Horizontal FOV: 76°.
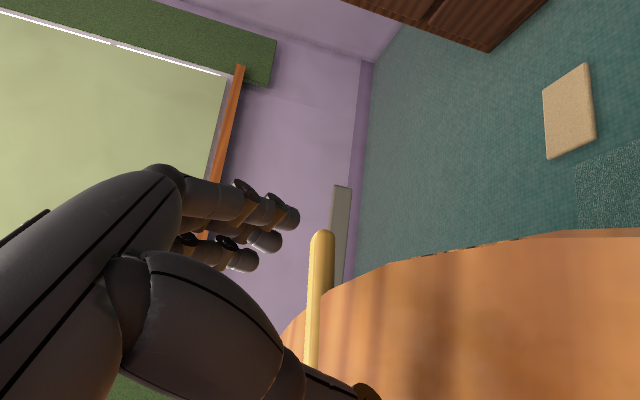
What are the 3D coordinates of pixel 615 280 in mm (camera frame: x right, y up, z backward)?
(53, -14, -74)

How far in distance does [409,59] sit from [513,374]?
2234 millimetres

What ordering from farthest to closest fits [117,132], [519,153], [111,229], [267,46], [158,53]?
[267,46] > [158,53] > [117,132] > [519,153] > [111,229]

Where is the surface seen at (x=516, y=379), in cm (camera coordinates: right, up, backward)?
(4.3, -3.9, -9.0)

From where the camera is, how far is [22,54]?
6.423ft

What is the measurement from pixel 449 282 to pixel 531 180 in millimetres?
1149

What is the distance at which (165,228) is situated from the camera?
9.5cm

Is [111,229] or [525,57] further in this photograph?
[525,57]

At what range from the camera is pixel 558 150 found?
103.8cm

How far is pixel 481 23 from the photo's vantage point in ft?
4.260

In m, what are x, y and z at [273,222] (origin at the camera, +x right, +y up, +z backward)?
(-0.019, -0.009, -0.170)

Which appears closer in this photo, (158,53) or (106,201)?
(106,201)

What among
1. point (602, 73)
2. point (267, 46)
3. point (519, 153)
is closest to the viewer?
point (602, 73)

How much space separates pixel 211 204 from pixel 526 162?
3.964 feet

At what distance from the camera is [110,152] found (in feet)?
6.409

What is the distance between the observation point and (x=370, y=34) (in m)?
2.462

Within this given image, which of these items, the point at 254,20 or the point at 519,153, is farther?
the point at 254,20

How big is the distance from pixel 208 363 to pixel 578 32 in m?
1.317

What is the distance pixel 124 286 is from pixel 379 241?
197.0cm

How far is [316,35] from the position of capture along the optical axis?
2.526 m

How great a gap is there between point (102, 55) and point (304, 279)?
1.538 meters

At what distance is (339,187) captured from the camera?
235.6 cm

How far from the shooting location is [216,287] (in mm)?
82
